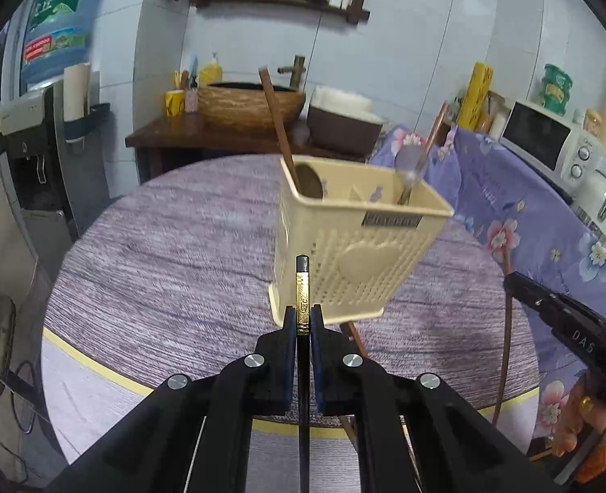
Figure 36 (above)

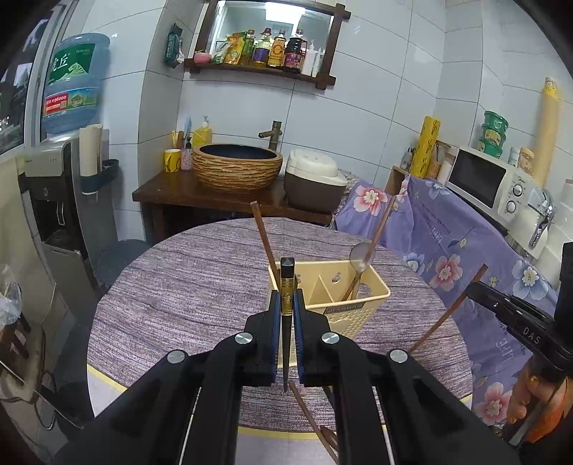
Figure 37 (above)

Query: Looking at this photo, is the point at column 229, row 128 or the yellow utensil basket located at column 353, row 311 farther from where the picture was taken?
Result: I'd go with the point at column 229, row 128.
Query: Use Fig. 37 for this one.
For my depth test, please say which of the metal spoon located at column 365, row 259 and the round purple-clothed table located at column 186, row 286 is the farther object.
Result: I think the round purple-clothed table.
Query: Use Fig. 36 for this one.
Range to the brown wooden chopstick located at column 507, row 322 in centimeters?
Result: It's about 14.7cm away.
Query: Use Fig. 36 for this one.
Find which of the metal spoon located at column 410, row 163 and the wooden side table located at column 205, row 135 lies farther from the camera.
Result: The wooden side table lies farther out.
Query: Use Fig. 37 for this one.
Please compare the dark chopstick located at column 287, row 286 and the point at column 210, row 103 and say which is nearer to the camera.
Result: The dark chopstick located at column 287, row 286, it seems.
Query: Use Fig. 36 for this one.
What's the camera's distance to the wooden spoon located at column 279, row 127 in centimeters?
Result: Roughly 16.9cm from the viewpoint.
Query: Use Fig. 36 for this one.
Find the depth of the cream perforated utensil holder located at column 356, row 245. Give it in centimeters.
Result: It's about 18.3cm away.
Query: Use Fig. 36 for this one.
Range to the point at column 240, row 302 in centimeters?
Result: Looks like 26.2cm.
